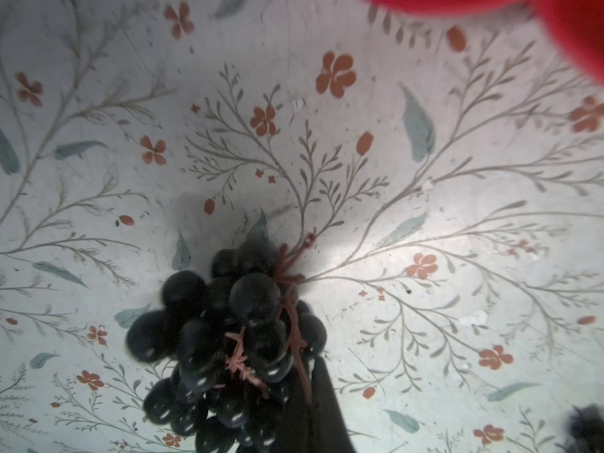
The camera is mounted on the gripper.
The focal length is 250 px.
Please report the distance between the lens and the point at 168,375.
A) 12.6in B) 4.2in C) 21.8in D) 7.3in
D) 7.3in
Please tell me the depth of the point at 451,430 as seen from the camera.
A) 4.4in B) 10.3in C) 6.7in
C) 6.7in
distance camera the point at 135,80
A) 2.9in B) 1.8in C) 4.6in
C) 4.6in
